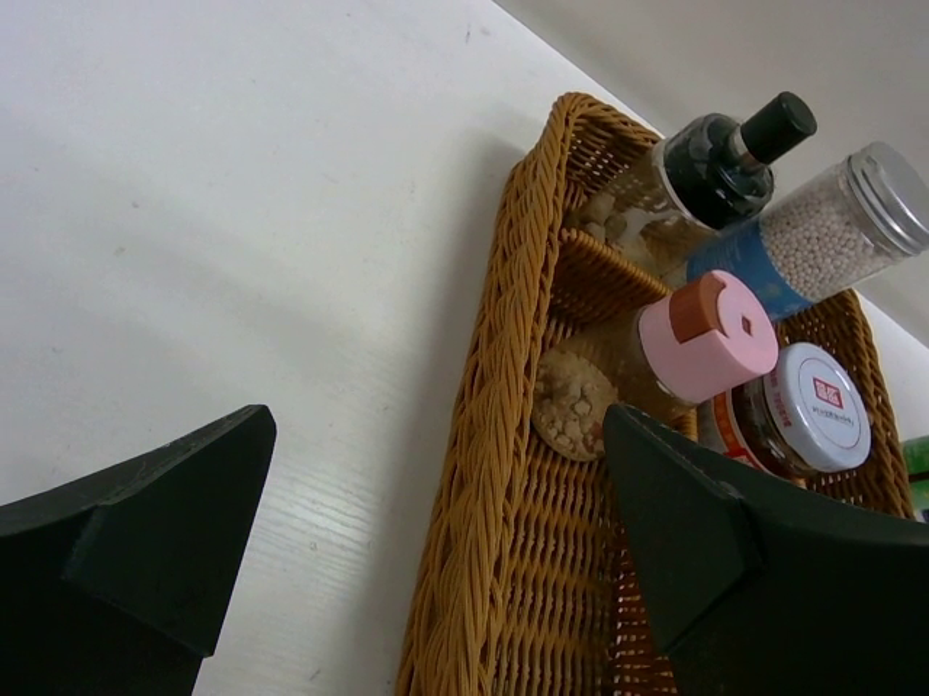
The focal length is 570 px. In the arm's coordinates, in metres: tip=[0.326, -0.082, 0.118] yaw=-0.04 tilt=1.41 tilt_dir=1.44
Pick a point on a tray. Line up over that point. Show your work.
Tray: at (527, 602)
Where the gripper would land: (310, 505)
Offset right in the image ≈ 0.100 m
Offset up in the image ≈ -0.032 m
Image right, in the arm's axes = (cos(yaw), sin(yaw)) = (cos(-0.04), sin(-0.04)) = (0.999, -0.040)
Image up, in the arm's axes = (-sin(yaw), cos(yaw)) = (0.040, 0.999)
Move = offset right × image right + offset up × image up = 0.100 × (0.999, -0.040) + (-0.032) × (0.040, 0.999) = (0.099, -0.036) m
New position = tip + move = (0.326, -0.082) + (0.099, -0.036) = (0.425, -0.118) m
Length of the move = √(0.099² + (-0.036)²) = 0.105 m
Lined up before the move (within 0.02 m)? 0.105 ≥ 0.02, so no
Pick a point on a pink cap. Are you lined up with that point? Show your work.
Pink cap: at (707, 337)
Where the gripper would land: (310, 505)
Offset right in the image ≈ 0.110 m
Offset up in the image ≈ 0.052 m
Image right, in the arm's axes = (cos(yaw), sin(yaw)) = (cos(-0.04), sin(-0.04)) = (0.999, -0.040)
Image up, in the arm's axes = (-sin(yaw), cos(yaw)) = (0.040, 0.999)
Move = offset right × image right + offset up × image up = 0.110 × (0.999, -0.040) + 0.052 × (0.040, 0.999) = (0.112, 0.048) m
New position = tip + move = (0.326, -0.082) + (0.112, 0.048) = (0.438, -0.034) m
Length of the move = √(0.112² + 0.048²) = 0.122 m
Lined up (within 0.02 m)? 0.122 ≥ 0.02, so no
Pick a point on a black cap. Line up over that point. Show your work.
Black cap: at (786, 122)
Where the gripper would land: (310, 505)
Offset right in the image ≈ 0.152 m
Offset up in the image ≈ 0.160 m
Image right, in the arm's axes = (cos(yaw), sin(yaw)) = (cos(-0.04), sin(-0.04)) = (0.999, -0.040)
Image up, in the arm's axes = (-sin(yaw), cos(yaw)) = (0.040, 0.999)
Move = offset right × image right + offset up × image up = 0.152 × (0.999, -0.040) + 0.160 × (0.040, 0.999) = (0.158, 0.154) m
New position = tip + move = (0.326, -0.082) + (0.158, 0.154) = (0.484, 0.072) m
Length of the move = √(0.158² + 0.154²) = 0.221 m
Lined up before the move (within 0.02 m)? 0.221 ≥ 0.02, so no
